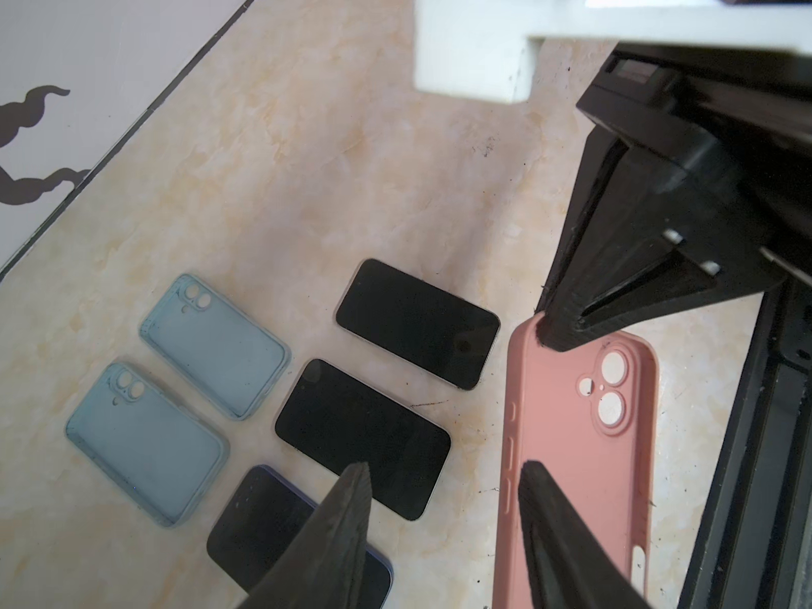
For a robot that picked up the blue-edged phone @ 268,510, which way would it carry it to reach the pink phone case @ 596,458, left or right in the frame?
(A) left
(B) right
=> (B)
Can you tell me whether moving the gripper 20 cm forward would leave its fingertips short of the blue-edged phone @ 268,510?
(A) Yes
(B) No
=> (B)
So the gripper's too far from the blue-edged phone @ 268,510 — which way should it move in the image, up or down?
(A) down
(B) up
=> (A)
